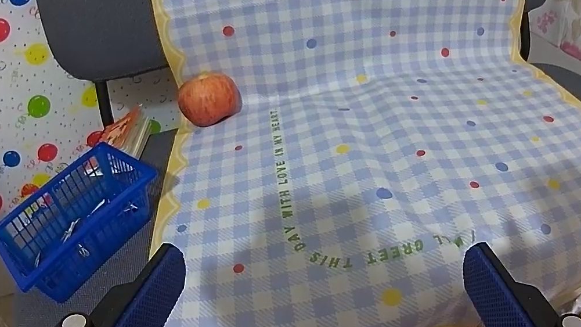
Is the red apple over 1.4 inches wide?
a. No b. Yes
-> b. Yes
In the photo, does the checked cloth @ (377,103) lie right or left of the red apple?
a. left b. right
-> b. right
